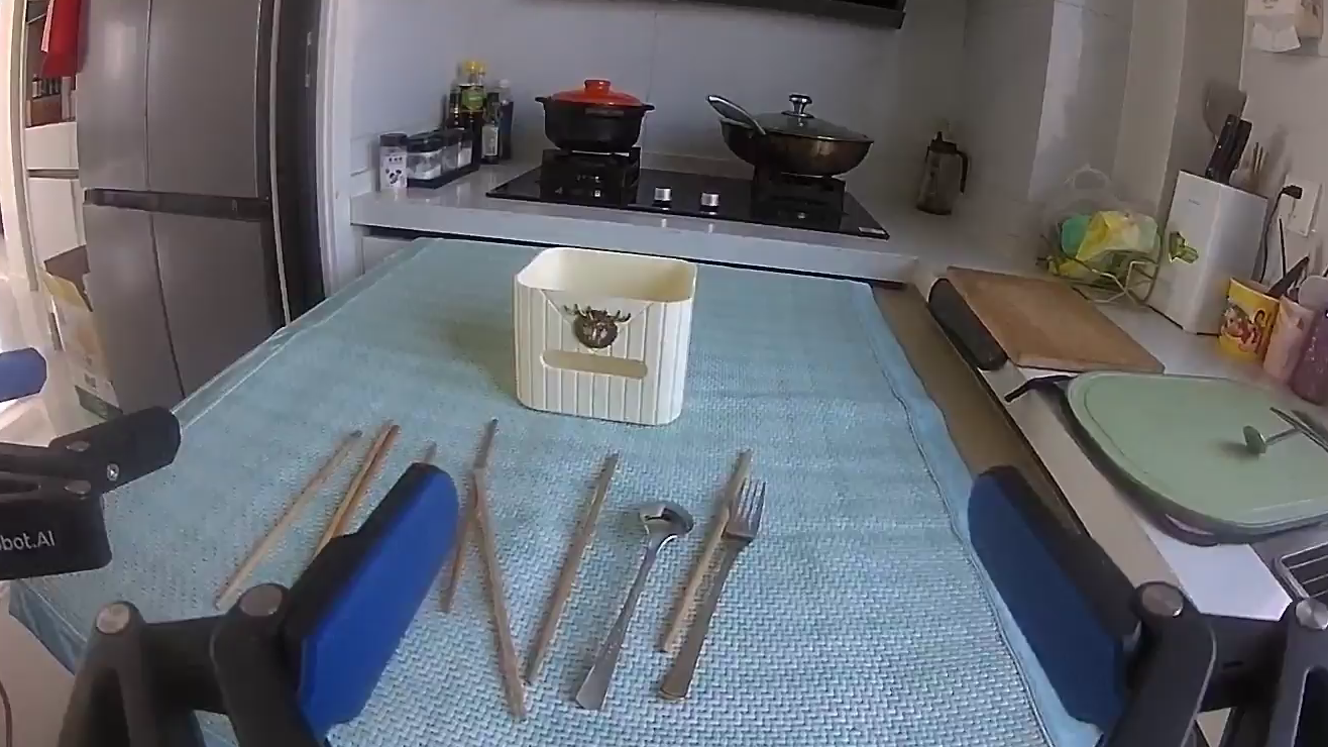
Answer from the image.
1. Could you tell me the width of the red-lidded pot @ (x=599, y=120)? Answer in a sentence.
The red-lidded pot @ (x=599, y=120) is roughly 20.1 centimeters across.
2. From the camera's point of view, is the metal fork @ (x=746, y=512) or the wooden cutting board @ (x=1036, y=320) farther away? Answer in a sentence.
Between the wooden cutting board @ (x=1036, y=320) and the metal fork @ (x=746, y=512), the object deeper in the scene is the wooden cutting board.
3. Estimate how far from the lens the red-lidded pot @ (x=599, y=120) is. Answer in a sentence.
The red-lidded pot @ (x=599, y=120) is at a depth of 119.0 centimeters.
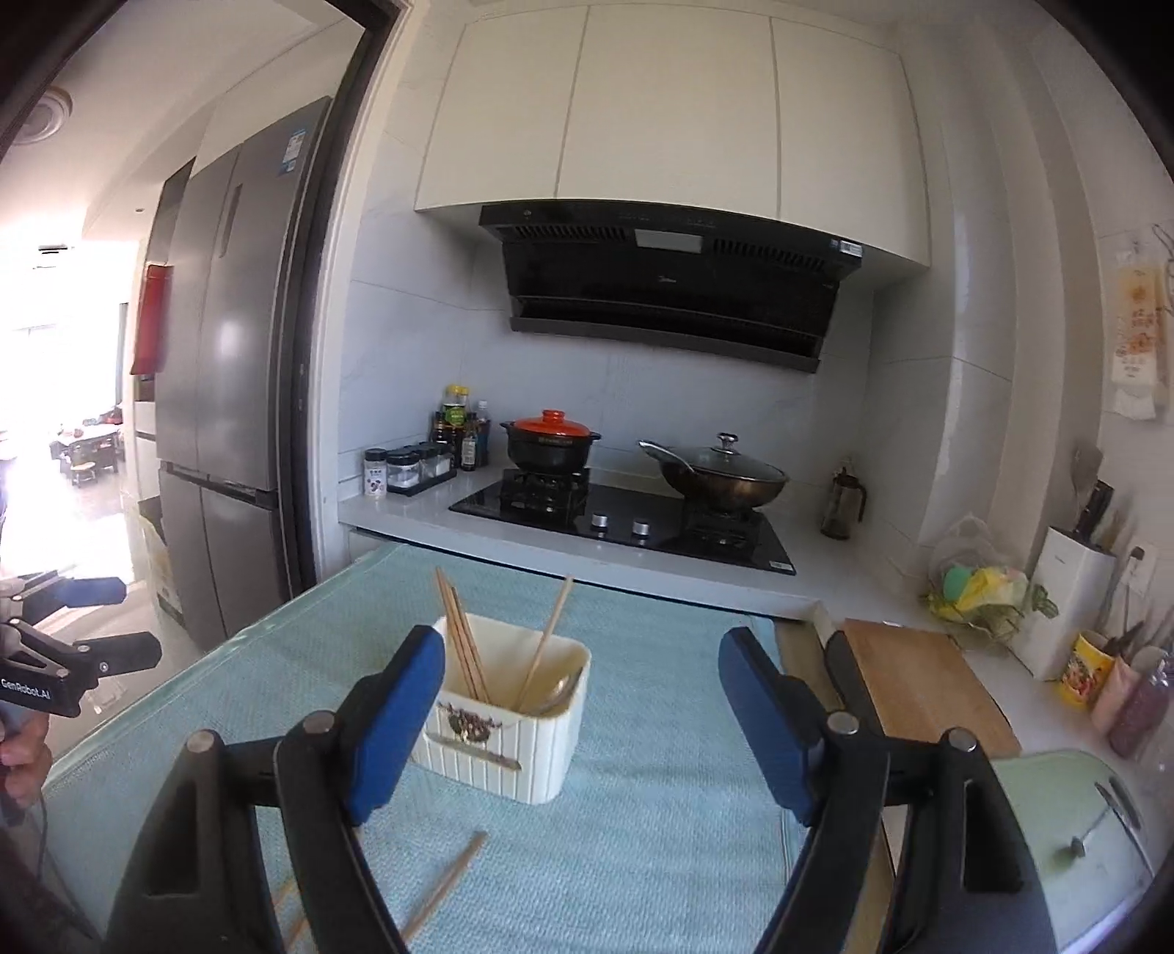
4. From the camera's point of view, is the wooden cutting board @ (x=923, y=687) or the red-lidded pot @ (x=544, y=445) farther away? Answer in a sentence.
Between the red-lidded pot @ (x=544, y=445) and the wooden cutting board @ (x=923, y=687), the object deeper in the scene is the red-lidded pot.
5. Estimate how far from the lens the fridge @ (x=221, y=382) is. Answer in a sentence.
The fridge @ (x=221, y=382) is at a depth of 88.3 centimeters.
